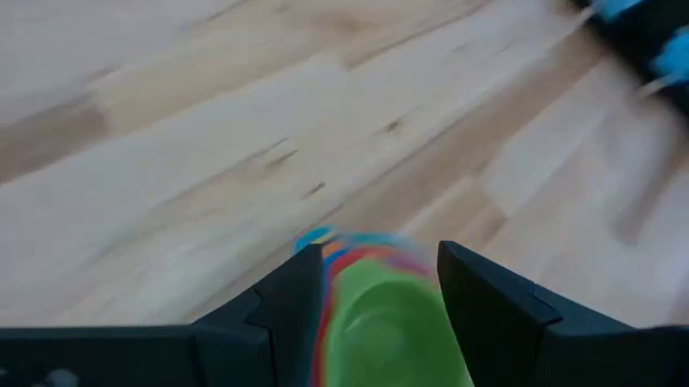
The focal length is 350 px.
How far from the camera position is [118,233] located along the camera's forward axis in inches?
6.61

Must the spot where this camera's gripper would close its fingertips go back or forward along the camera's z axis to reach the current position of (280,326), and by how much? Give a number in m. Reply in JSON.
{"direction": "back", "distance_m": 0.046}

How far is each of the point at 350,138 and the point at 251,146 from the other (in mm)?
65

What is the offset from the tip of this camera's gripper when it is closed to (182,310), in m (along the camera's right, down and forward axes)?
(-0.088, 0.035, 0.055)

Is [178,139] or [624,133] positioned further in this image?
[624,133]

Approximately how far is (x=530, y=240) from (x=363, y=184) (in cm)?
13.1

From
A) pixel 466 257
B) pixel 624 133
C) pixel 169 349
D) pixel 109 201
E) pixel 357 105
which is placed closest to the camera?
pixel 169 349

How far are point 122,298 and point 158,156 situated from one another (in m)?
0.075

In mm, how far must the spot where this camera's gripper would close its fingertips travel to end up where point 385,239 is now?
100

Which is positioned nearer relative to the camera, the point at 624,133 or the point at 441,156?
the point at 441,156

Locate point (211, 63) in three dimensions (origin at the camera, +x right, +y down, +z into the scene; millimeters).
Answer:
(-87, -85, 221)

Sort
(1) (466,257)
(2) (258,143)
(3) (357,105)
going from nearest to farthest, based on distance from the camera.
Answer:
1. (1) (466,257)
2. (2) (258,143)
3. (3) (357,105)

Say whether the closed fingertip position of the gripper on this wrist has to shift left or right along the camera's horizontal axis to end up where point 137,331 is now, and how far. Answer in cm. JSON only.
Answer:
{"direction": "left", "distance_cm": 3.2}

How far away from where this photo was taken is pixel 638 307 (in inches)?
10.21

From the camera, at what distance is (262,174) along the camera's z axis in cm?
20.3

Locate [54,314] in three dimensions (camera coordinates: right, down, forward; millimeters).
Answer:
(-126, 51, 148)

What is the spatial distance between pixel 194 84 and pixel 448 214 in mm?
182

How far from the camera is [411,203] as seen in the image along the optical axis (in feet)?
0.751

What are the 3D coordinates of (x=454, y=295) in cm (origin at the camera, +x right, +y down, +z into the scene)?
(2.9, 2.6, 9.3)

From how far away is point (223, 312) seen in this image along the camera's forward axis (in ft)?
0.209

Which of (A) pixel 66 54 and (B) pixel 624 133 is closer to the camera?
(A) pixel 66 54

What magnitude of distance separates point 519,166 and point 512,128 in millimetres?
36

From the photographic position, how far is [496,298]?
0.072 metres

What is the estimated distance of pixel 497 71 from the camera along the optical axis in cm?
31.4

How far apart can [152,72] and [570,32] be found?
0.421 m

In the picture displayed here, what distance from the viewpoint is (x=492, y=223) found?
0.245 m

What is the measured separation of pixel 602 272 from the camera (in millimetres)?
261
